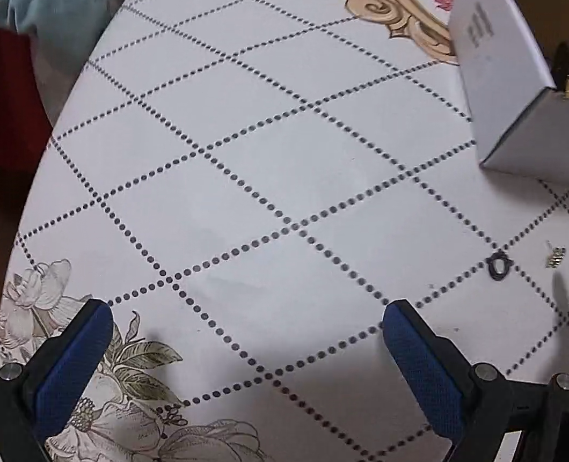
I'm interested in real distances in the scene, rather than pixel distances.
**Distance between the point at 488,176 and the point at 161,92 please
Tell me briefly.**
The distance is about 0.197 m.

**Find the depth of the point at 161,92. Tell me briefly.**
I'd say 0.177 m.

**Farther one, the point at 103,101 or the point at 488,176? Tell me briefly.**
That would be the point at 103,101.

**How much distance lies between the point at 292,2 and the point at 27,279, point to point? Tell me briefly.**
~0.255 m

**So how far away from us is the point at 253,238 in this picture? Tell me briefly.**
The camera is 0.150 m from the point at 253,238.

